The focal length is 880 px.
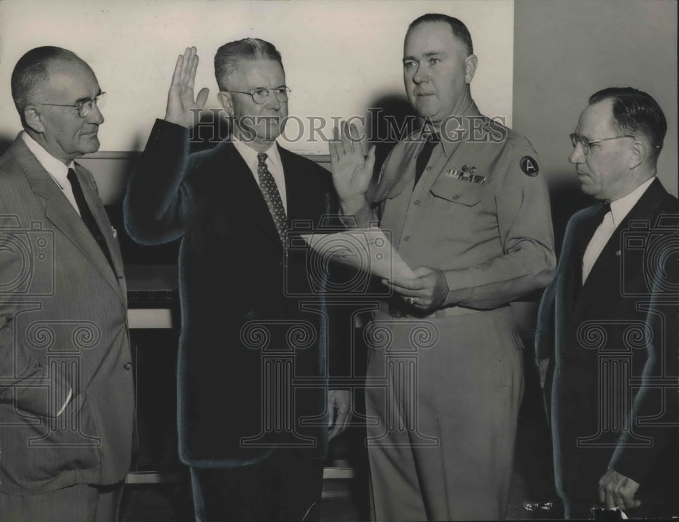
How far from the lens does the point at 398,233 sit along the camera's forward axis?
2.95 metres

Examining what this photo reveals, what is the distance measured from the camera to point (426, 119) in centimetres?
301

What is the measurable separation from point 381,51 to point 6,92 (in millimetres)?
1395

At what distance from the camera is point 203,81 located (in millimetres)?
3283

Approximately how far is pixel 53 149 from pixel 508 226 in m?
1.48

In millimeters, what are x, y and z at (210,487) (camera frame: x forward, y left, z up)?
(2955, 432, -758)

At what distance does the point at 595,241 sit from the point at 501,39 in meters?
0.89

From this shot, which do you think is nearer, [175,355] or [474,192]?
[474,192]

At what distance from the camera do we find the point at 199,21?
3.27 meters

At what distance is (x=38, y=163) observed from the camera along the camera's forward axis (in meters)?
2.77

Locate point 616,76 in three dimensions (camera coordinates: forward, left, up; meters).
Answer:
(3.43, -1.08, 0.72)

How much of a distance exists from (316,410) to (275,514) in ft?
1.23

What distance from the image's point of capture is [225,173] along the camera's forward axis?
3006mm

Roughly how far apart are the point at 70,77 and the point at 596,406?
212 cm

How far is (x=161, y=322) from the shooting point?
132 inches

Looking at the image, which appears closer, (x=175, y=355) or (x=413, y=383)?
(x=413, y=383)

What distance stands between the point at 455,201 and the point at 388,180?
278 millimetres

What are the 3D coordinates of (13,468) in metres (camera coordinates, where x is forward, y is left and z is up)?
(2.72, 1.01, -0.64)

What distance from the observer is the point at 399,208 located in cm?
296

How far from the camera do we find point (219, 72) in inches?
123

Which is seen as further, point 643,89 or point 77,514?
point 643,89
